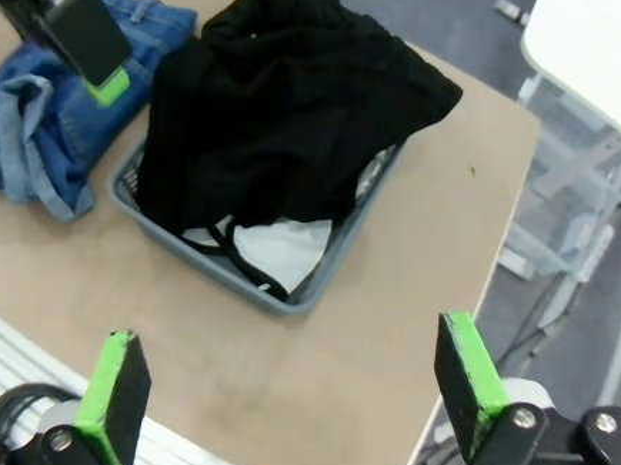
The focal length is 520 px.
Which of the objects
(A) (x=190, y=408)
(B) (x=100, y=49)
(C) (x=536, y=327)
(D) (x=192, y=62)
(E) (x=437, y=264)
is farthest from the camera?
(C) (x=536, y=327)

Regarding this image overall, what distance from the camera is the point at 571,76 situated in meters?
0.75

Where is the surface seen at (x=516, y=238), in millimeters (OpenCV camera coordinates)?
(665, 26, 1597)

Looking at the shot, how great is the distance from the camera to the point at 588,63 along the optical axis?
768 mm

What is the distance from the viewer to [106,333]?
53.7 cm

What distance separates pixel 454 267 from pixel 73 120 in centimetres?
48.3

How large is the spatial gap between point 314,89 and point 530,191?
3.044ft

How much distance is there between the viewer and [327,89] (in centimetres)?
47.8

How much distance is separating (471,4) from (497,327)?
1.26 m

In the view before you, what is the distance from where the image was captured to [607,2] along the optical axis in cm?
83.5

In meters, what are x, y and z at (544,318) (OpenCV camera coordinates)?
(0.761, 0.290, 1.567)

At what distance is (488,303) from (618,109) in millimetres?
968

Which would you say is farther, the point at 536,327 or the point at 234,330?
the point at 536,327

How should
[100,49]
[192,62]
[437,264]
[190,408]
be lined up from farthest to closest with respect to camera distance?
[437,264] → [190,408] → [192,62] → [100,49]

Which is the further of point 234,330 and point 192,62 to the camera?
point 234,330

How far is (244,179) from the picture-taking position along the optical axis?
475 millimetres

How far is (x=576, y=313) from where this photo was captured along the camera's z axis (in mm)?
1600

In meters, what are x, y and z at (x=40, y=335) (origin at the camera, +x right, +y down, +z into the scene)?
(-0.303, 0.120, 0.524)

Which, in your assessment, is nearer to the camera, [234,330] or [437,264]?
[234,330]

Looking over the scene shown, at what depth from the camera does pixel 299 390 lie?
55.3 cm

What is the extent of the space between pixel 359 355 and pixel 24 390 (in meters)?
0.46

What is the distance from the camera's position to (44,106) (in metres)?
0.50

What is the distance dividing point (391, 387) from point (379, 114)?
0.30m
